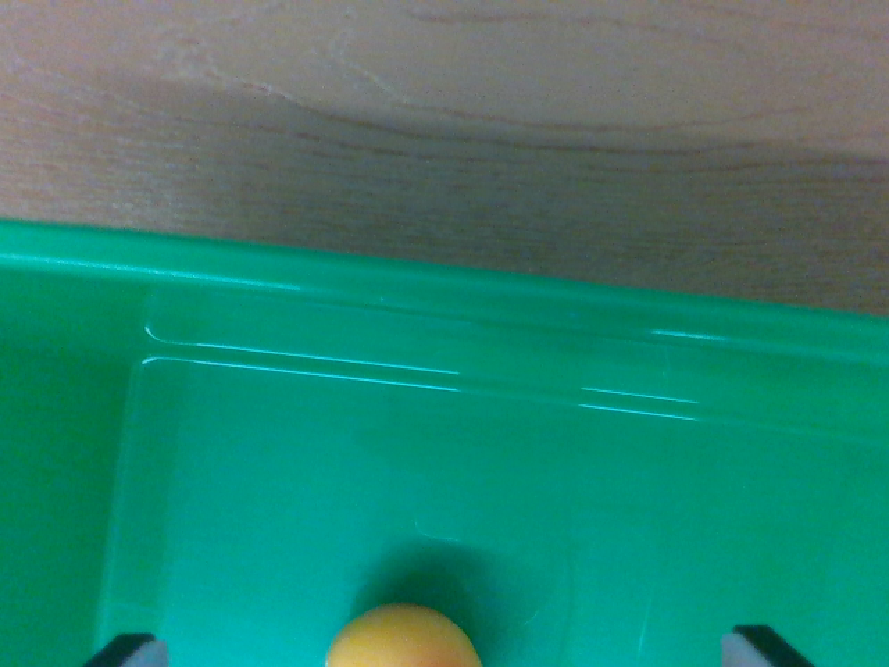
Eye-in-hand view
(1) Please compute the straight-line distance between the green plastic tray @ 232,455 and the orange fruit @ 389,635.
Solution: 9.5 cm or so.
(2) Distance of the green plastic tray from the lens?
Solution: 33.0 cm or so.
